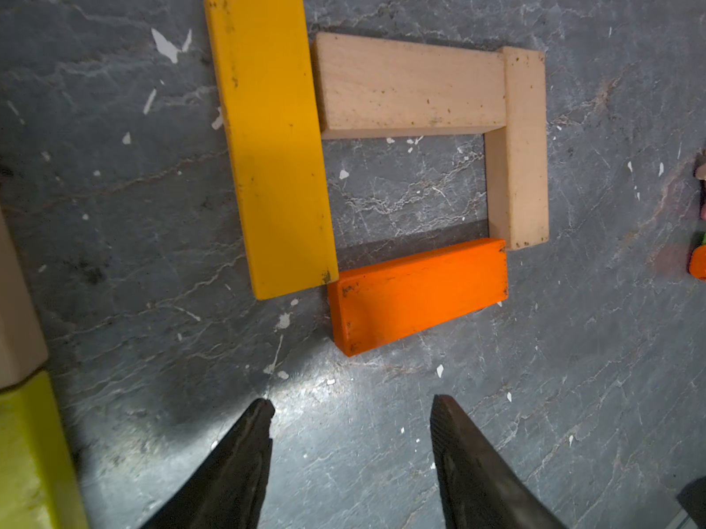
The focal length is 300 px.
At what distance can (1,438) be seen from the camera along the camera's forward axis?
0.074 m

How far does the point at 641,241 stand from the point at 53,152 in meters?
0.339

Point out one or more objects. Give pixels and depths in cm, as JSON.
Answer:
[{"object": "yellow block", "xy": [271, 151], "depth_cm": 9.3}, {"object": "orange block", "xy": [418, 296], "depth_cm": 12.5}]

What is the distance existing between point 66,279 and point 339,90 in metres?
0.101

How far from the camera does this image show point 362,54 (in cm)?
10.2

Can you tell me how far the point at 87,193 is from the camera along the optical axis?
86mm

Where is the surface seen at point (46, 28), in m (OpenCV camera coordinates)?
(-0.084, -0.061, 0.078)

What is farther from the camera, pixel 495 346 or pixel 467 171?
pixel 495 346

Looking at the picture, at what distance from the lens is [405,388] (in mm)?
143

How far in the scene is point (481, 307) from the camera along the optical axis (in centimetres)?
14.1

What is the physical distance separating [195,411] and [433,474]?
12.2 cm

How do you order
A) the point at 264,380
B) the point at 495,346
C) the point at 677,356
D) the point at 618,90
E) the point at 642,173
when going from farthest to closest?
1. the point at 677,356
2. the point at 642,173
3. the point at 618,90
4. the point at 495,346
5. the point at 264,380

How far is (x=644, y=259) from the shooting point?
0.759 feet

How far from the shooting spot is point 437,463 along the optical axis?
0.280 ft

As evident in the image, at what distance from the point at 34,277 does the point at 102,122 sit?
0.046 m

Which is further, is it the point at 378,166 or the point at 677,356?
the point at 677,356

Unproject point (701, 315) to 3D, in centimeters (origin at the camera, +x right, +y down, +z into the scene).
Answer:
(33.6, 4.6, 28.8)

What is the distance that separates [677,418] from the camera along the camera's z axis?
0.285m
